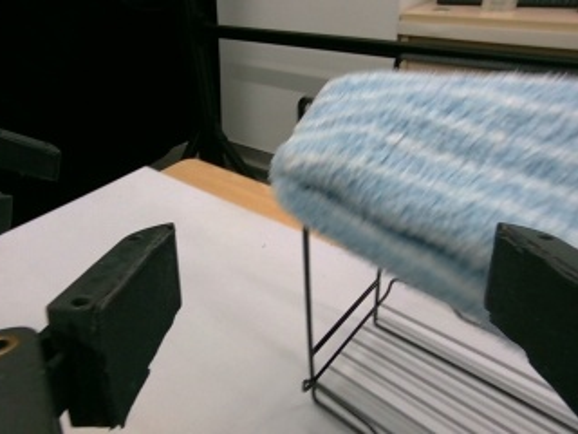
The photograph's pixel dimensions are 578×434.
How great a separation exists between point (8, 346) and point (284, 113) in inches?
71.13

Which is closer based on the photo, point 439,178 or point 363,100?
point 439,178

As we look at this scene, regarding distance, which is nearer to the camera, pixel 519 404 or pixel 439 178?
pixel 439 178

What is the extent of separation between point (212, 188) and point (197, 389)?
0.40 meters

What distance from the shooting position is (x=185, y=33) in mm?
1481

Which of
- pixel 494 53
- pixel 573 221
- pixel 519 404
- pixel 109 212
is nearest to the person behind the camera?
pixel 573 221

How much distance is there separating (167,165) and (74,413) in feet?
6.27

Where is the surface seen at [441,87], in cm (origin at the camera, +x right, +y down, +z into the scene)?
(5.9, -5.0, 14.9)

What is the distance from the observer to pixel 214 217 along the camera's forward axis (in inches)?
23.04

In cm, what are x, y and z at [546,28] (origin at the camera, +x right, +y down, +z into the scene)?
(71.9, -52.7, 107.0)

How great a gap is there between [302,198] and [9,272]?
0.51 meters

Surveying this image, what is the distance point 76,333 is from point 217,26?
1.56 meters

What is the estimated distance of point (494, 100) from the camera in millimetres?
139

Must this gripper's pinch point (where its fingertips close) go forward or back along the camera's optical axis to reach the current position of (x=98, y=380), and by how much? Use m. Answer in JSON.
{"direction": "back", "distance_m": 0.046}

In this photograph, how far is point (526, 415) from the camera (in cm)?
31.7

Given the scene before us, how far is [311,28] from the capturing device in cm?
148.6

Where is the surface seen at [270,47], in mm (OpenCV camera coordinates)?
(-79, -720, 1670)

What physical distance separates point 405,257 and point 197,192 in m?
0.55

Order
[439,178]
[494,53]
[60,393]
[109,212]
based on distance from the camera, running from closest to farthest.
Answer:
[60,393], [439,178], [109,212], [494,53]

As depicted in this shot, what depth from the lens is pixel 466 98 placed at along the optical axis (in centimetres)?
14.3

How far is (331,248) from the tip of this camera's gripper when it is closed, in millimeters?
401

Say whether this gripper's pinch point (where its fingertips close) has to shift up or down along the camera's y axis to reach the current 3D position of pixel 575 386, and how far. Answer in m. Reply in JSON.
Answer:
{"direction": "down", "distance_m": 0.024}

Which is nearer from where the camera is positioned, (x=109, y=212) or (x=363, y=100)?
(x=363, y=100)

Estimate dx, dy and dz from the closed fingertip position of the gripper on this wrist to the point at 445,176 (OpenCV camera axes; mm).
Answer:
(44, -21, 26)

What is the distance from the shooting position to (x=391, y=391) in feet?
1.12

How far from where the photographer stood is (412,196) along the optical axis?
13.7 cm

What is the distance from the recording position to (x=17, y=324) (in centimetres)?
43.0
